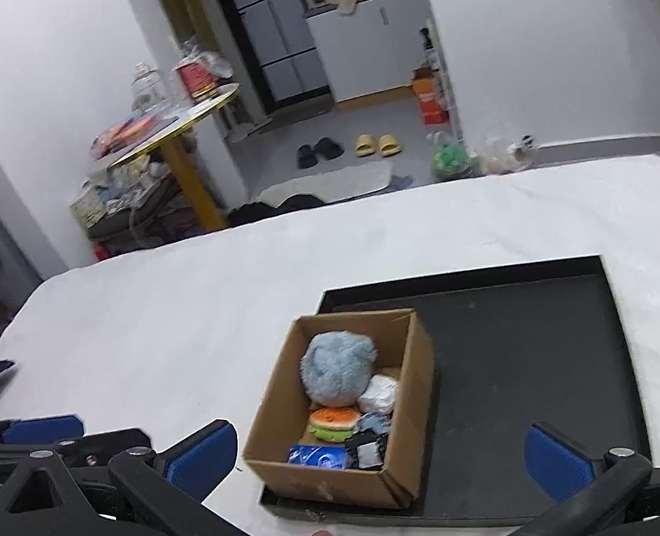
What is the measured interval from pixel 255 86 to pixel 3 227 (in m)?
2.167

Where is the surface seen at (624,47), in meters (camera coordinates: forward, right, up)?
(1.239, 1.032, 0.849)

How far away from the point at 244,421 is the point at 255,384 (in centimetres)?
6.0

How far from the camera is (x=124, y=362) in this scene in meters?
0.761

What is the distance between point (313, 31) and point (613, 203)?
2.358 meters

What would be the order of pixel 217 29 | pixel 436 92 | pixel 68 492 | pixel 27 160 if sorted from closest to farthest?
1. pixel 68 492
2. pixel 27 160
3. pixel 436 92
4. pixel 217 29

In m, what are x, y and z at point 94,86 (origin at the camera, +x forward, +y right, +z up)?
(1.658, -1.040, 0.806)

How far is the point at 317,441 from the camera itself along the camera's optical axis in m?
0.472

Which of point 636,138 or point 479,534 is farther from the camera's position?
point 636,138

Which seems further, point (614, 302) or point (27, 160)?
point (27, 160)

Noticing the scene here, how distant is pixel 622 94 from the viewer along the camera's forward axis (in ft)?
4.454

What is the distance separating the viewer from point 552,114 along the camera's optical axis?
4.899 ft

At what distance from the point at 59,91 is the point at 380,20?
1774mm

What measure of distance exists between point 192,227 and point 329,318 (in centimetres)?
118.4

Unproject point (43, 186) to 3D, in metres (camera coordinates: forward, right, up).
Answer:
(1.501, -1.141, 0.346)

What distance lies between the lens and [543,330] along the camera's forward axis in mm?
494

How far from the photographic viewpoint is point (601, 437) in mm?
368

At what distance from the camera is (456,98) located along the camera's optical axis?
1538 mm

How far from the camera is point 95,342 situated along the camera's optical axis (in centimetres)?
85.4

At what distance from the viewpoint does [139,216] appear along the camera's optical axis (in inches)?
60.15

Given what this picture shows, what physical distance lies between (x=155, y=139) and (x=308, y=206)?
547 millimetres

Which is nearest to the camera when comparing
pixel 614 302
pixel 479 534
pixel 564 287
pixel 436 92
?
pixel 479 534

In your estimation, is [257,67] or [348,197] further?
[257,67]
